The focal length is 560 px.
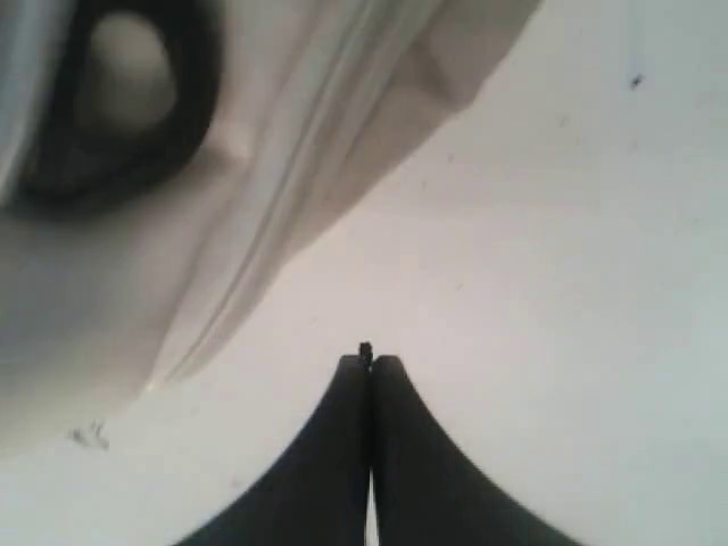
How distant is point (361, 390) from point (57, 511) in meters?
0.22

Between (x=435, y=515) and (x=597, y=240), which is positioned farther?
(x=597, y=240)

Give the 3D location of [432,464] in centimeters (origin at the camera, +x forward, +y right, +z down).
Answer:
(7.6, 1.0, 2.9)

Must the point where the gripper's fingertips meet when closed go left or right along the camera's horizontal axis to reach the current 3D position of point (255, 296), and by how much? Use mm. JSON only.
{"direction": "left", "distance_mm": 41}

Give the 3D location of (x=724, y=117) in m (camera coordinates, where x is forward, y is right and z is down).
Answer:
(0.163, 0.104, -0.037)

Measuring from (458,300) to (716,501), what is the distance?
0.11m

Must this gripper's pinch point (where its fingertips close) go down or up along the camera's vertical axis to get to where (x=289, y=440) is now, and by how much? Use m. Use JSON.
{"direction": "down", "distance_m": 0.042}

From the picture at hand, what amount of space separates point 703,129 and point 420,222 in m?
0.09

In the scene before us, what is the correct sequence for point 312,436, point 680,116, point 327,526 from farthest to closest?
point 680,116 > point 312,436 > point 327,526

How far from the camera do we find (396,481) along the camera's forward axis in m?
0.07

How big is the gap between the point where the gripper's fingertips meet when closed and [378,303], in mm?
76

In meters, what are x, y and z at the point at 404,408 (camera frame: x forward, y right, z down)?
(0.092, 0.007, 0.026)

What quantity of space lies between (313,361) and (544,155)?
0.11 meters

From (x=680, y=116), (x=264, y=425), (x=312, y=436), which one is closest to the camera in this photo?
(x=312, y=436)

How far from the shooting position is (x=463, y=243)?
0.609ft

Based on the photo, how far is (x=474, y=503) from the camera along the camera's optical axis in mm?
67

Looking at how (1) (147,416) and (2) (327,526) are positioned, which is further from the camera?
(1) (147,416)

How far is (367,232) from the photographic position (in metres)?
0.19

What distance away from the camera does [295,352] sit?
0.20 metres

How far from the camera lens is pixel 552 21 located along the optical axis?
16.8 cm

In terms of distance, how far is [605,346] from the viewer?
0.18 m

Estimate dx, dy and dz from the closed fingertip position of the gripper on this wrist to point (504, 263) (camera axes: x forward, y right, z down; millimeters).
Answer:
(65, 45, -27)

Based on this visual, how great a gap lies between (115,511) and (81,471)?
0.073 ft

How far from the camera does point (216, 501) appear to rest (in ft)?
0.75

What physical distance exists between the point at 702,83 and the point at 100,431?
0.25 meters

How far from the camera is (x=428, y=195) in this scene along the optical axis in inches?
7.26

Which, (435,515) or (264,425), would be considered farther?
(264,425)
